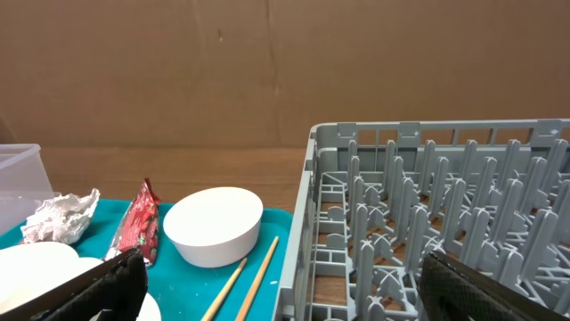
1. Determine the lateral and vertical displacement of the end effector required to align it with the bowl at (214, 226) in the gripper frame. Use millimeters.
Left: 89 mm; down: 161 mm
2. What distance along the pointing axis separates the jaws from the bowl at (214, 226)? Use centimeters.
23.0 cm
